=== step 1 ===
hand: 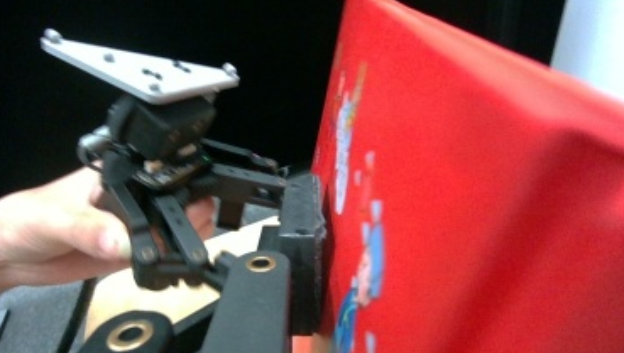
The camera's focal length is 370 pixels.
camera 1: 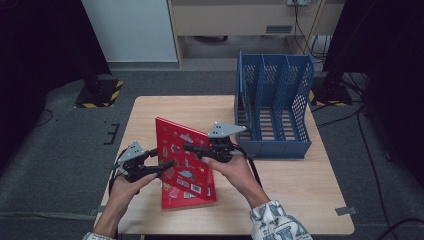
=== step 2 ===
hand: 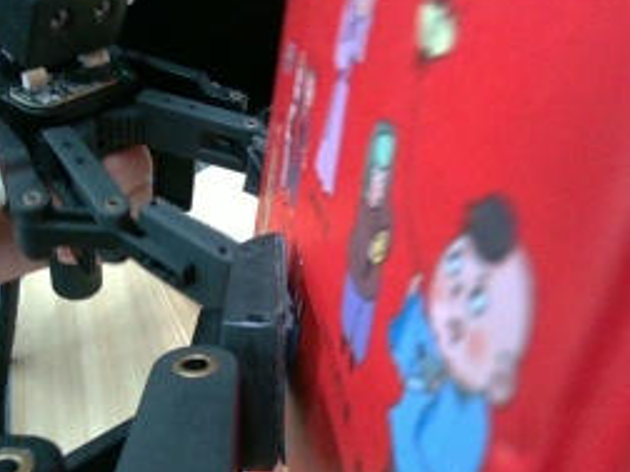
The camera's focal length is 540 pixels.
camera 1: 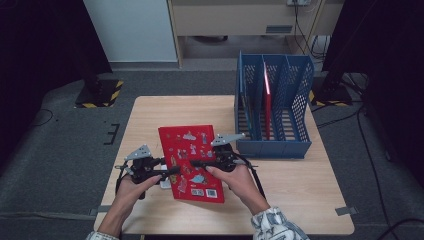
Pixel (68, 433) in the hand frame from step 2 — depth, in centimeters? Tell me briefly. Roughly 28.0 cm.
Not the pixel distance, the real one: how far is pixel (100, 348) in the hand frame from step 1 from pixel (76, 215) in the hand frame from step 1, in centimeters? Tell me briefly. Just about 16.4 cm.
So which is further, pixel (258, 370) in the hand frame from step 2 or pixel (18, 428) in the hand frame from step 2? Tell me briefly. Pixel (18, 428) in the hand frame from step 2.
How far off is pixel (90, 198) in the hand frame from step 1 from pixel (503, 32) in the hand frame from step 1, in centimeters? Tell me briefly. Around 145.4 cm.
